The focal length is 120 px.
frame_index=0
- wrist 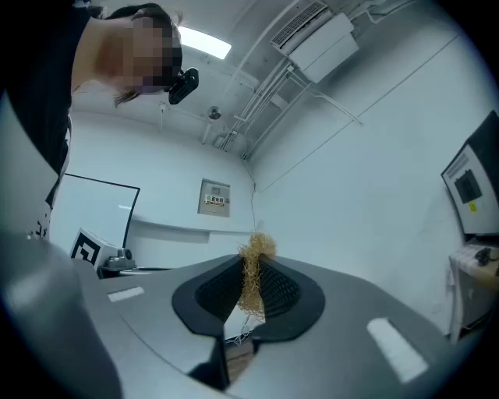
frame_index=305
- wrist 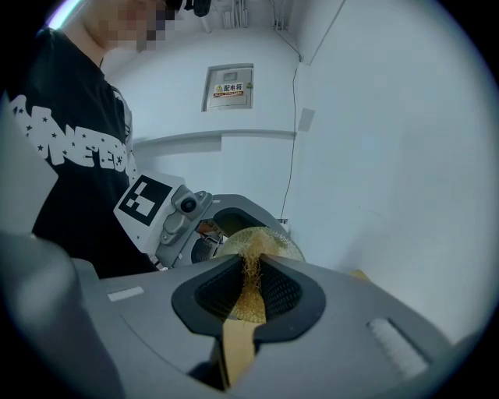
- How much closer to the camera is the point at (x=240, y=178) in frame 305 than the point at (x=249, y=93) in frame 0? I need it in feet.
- 1.4 ft
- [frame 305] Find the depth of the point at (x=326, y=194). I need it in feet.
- 2.2 ft
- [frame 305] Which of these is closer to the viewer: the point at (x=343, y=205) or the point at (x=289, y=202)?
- the point at (x=343, y=205)
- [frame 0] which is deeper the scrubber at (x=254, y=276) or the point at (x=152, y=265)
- the point at (x=152, y=265)
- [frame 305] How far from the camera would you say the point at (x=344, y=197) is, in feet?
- 1.7 ft
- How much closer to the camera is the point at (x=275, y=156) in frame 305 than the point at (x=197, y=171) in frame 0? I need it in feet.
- 2.3 ft
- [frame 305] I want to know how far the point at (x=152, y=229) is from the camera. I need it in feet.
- 0.3 ft
